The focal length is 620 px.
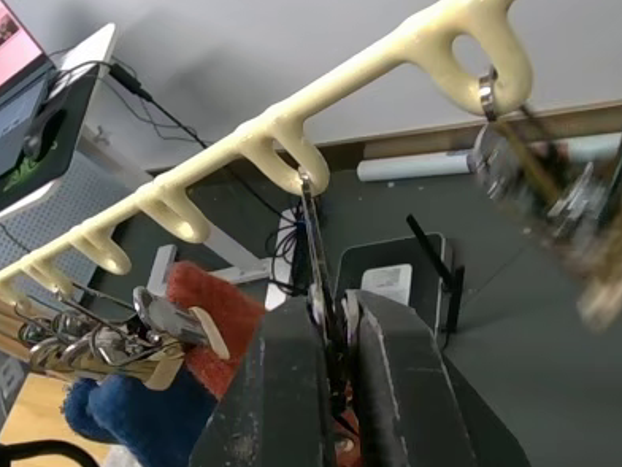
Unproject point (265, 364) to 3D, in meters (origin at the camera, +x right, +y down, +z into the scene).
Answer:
(-0.006, 0.016, 0.075)

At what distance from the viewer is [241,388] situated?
7.5cm

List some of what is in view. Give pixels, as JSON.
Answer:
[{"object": "blue sock", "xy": [140, 418]}]

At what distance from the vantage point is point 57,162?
3.027 feet

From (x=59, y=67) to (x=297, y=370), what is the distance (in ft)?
4.150

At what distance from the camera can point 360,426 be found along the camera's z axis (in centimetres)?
7.9

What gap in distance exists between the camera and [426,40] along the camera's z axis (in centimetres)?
9.6

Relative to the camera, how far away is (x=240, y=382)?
0.249 ft

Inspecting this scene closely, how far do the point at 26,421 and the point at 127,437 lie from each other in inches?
19.72

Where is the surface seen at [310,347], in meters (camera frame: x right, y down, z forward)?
(0.000, 0.015, 0.079)

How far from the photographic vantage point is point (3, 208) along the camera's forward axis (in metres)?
0.952

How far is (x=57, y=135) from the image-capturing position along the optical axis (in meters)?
0.976

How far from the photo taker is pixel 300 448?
63 mm
